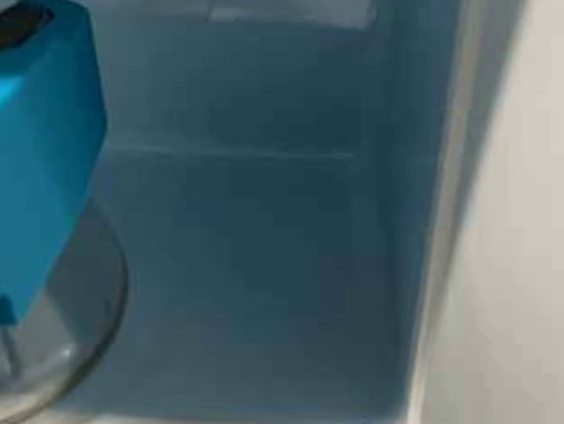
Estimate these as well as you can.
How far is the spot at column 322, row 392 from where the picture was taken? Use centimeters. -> roughly 20.5 cm
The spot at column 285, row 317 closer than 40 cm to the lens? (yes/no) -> yes
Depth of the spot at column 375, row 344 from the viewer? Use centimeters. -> roughly 21.7 cm
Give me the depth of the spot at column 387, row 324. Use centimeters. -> roughly 22.2 cm
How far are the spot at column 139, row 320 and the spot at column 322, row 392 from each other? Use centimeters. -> roughly 5.4 cm
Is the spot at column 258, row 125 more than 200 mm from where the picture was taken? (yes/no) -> yes
